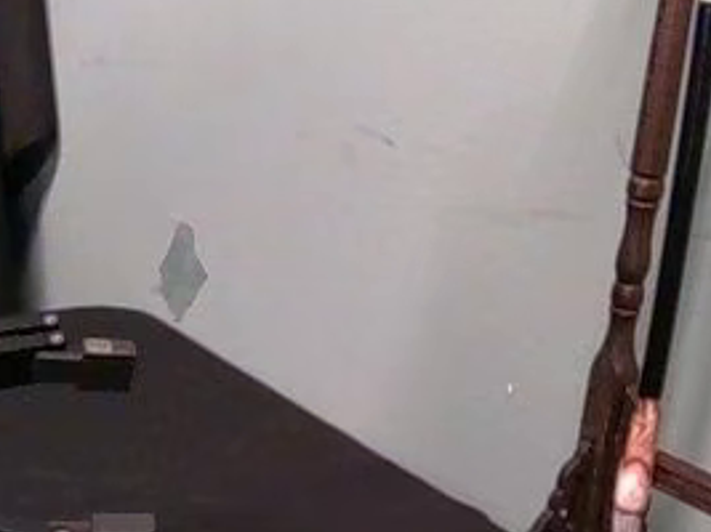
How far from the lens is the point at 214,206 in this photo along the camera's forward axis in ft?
2.416

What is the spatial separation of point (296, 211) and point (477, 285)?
0.529ft

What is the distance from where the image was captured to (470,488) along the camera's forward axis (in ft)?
1.823

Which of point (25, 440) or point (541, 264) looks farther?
point (25, 440)

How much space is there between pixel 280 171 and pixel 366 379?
146 mm

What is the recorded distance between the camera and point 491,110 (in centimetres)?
51.8

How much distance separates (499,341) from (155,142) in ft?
1.207

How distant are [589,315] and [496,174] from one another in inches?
3.40

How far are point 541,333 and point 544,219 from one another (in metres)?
0.056

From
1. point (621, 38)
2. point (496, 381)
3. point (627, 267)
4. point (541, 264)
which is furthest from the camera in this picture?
point (496, 381)

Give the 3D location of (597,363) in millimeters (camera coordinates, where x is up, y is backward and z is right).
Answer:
(-36, -390, 91)

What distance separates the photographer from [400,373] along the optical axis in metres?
0.594

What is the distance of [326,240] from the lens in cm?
63.8

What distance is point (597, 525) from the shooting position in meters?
0.396

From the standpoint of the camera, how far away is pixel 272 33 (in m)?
0.655

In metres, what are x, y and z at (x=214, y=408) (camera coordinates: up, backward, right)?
(-0.089, -0.658, -0.088)

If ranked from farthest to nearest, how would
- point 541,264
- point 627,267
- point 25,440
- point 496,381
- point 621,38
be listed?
1. point 25,440
2. point 496,381
3. point 541,264
4. point 621,38
5. point 627,267

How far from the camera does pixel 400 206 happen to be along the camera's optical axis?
58.0 cm

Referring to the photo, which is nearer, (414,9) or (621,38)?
(621,38)

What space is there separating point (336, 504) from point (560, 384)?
137 mm

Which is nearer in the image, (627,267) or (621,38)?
(627,267)

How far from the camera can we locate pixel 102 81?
0.847 metres

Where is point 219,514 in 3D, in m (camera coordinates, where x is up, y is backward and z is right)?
(-0.126, -0.530, -0.068)
